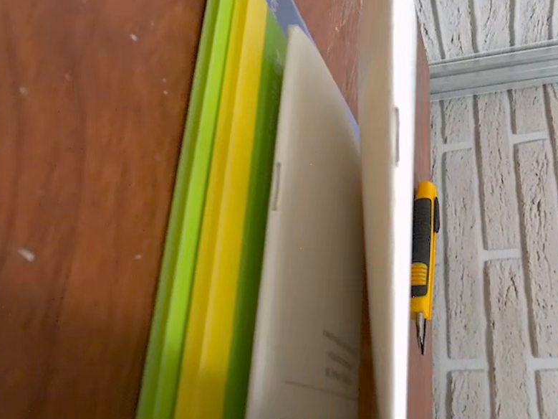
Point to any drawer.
I can't see the drawer here.

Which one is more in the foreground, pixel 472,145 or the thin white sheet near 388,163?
That would be the thin white sheet near 388,163.

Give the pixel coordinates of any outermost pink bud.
I don't see the outermost pink bud anywhere in the frame.

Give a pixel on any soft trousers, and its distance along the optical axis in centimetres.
I don't see any soft trousers in this image.

